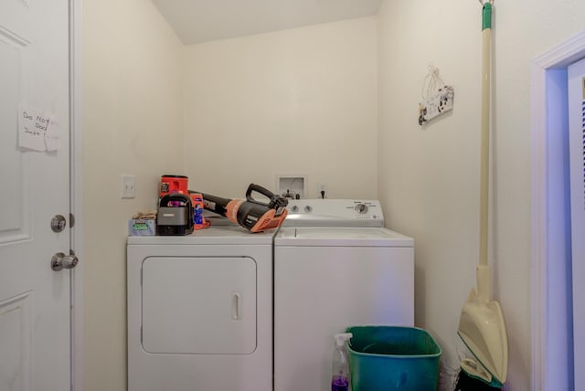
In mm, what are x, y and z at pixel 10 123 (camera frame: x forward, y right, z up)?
(896, -946, 241)

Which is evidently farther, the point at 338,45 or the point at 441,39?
the point at 338,45

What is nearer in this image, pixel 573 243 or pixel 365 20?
pixel 573 243

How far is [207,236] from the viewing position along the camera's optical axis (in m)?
1.42

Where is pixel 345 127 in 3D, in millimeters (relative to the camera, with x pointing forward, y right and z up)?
(2264, 453, 577)

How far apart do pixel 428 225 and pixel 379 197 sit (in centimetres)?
78

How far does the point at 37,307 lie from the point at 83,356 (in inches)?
13.4

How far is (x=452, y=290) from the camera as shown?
1.22 m

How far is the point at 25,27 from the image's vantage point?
937 millimetres

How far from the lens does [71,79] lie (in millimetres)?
1105

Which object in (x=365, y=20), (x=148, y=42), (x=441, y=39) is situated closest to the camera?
(x=441, y=39)

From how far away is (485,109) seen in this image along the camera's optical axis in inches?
36.8

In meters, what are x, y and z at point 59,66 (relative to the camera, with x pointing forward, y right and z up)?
(1.06, -0.92, 0.51)

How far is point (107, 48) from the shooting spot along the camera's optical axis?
132 centimetres

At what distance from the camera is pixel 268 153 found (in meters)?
2.29

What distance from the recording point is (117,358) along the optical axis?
1.36 meters

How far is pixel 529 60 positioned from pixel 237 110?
76.3 inches

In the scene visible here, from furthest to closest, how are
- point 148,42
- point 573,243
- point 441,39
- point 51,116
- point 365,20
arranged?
point 365,20 → point 148,42 → point 441,39 → point 51,116 → point 573,243

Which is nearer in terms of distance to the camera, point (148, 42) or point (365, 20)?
point (148, 42)

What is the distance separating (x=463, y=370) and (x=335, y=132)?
1773 millimetres

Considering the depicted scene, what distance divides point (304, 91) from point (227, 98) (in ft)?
2.20

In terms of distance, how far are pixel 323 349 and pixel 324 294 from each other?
27cm

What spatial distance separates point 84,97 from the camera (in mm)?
1175
